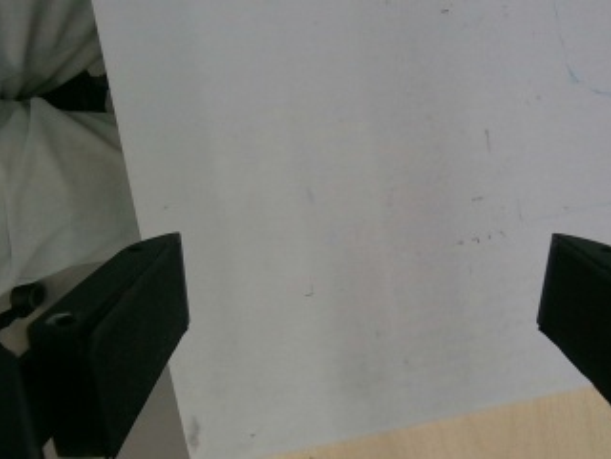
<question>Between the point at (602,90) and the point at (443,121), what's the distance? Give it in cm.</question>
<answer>11.3 cm</answer>
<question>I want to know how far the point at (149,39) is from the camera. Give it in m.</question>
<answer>0.270 m</answer>
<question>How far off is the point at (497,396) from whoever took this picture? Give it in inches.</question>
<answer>11.0 in</answer>
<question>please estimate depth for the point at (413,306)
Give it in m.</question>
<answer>0.278 m</answer>
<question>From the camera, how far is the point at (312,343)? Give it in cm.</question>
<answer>27.8 cm</answer>
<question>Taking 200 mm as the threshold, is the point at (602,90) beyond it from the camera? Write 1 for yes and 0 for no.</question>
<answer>1</answer>
